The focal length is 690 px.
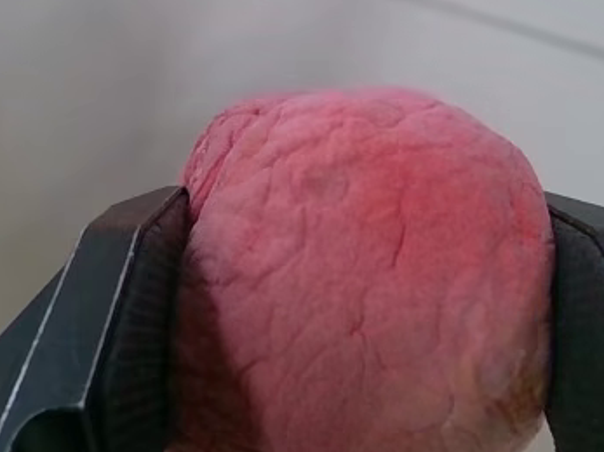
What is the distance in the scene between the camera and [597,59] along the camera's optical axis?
0.615ft

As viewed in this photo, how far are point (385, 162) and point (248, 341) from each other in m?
0.03

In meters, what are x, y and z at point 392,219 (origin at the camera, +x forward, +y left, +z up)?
(0.078, -0.010, 0.001)

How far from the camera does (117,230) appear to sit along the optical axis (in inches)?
2.97

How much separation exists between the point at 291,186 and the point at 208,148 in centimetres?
1.8

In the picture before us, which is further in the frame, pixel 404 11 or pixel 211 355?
pixel 404 11

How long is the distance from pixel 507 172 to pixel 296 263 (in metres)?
0.03

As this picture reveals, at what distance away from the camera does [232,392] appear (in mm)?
76

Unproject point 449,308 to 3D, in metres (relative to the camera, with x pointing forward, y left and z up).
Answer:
(0.075, -0.016, -0.009)

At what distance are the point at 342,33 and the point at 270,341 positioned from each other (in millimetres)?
135

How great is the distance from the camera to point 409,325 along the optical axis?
0.244ft

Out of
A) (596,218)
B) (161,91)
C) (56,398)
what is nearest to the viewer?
(56,398)

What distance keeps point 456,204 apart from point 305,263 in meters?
0.02

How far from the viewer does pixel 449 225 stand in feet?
0.26

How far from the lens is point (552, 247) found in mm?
83

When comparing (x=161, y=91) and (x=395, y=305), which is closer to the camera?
(x=395, y=305)

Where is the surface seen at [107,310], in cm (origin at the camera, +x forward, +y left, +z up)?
(6.5, 1.9, -0.8)

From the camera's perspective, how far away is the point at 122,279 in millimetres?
69

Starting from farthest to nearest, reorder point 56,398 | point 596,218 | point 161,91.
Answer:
1. point 161,91
2. point 596,218
3. point 56,398

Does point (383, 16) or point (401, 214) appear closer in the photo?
point (401, 214)

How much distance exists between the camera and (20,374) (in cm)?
6.2

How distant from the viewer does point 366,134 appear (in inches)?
3.27
